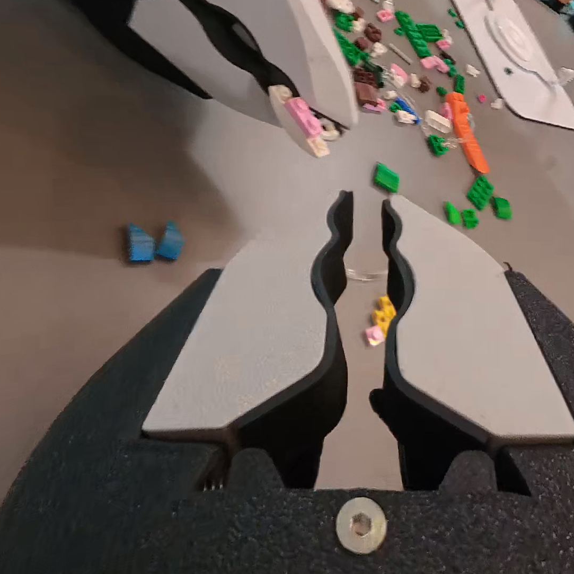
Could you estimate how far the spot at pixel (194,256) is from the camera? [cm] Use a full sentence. Relative to the camera, the spot at pixel (194,256) sits at a depth of 18.6cm.
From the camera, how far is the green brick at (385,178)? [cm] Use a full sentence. The z-distance from the camera to the green brick at (385,178) is 24.8cm.
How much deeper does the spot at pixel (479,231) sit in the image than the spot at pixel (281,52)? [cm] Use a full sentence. Along the viewing axis, the spot at pixel (479,231) lies beyond the spot at pixel (281,52) by 12.9cm.
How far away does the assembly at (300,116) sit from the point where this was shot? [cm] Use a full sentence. The assembly at (300,116) is at a depth of 15.6cm.
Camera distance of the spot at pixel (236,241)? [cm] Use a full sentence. The camera's distance to the spot at pixel (236,241) comes out to 19.7cm.
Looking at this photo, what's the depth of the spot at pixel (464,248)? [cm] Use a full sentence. The distance between the lens and the spot at pixel (464,248) is 9.5cm.
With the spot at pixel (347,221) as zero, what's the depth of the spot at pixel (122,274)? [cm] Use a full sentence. Subtracting the depth of the spot at pixel (347,221) from that of the spot at pixel (122,274) gives 5.6cm.
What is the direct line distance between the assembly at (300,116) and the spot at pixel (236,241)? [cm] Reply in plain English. Straight-line distance, the assembly at (300,116) to the spot at pixel (236,241): 6.5cm.
